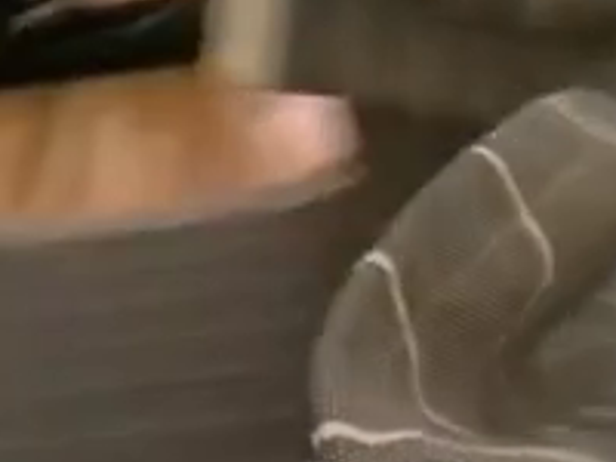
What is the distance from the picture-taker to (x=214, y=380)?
19.55 inches

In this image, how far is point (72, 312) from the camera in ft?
1.796

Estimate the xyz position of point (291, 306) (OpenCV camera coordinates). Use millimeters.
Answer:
(-10, 41, 535)

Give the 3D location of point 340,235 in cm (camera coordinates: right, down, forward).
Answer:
(1.7, 0.4, 57.8)

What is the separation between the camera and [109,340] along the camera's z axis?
0.527m

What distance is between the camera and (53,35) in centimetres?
73.7

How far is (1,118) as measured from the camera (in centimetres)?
71.8

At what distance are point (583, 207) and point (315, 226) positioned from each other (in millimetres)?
445

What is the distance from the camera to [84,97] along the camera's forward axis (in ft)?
2.396

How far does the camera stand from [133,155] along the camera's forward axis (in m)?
0.665

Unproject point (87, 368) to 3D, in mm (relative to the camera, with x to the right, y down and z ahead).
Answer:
(-115, 72, 511)

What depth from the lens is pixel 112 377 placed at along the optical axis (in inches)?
19.88

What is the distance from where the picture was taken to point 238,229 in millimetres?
592
